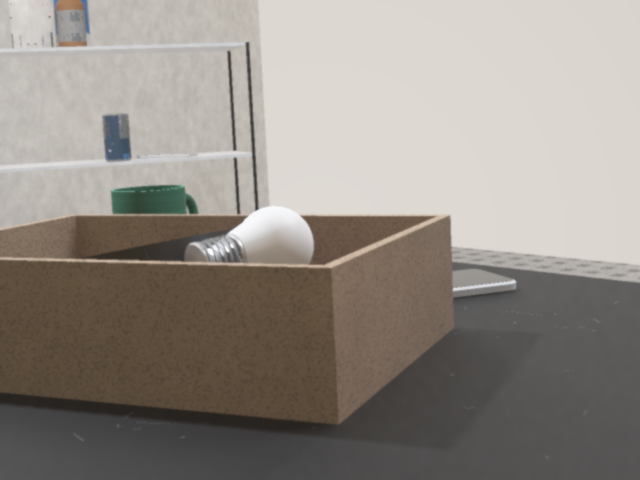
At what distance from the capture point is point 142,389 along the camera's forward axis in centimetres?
49.8

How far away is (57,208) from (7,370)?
3828 millimetres

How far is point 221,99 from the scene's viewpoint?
541.1 centimetres

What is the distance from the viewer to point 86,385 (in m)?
0.512

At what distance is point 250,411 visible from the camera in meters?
0.474

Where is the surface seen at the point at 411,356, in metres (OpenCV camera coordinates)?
(0.053, 0.067, 0.555)

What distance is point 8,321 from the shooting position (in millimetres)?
527

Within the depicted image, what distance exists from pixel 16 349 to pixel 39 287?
1.58 inches

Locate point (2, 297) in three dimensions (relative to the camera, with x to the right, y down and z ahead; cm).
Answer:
(-17.3, 3.1, 52.6)

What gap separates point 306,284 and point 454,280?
0.326 m

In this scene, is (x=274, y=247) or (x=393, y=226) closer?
(x=274, y=247)

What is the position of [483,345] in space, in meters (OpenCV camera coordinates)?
(0.099, 0.064, 0.587)

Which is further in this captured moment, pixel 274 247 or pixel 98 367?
pixel 274 247

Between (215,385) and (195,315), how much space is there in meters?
0.036

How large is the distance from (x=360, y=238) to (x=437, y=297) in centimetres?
7.5

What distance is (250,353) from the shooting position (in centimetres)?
46.9

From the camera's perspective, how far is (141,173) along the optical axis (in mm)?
4764

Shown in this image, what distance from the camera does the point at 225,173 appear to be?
5.463 metres

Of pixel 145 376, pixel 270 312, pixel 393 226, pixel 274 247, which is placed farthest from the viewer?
pixel 393 226

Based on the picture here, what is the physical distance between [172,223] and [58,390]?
209 mm

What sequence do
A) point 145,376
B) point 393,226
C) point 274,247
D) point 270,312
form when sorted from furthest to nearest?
point 393,226
point 274,247
point 145,376
point 270,312

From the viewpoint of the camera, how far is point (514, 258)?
19.482 feet
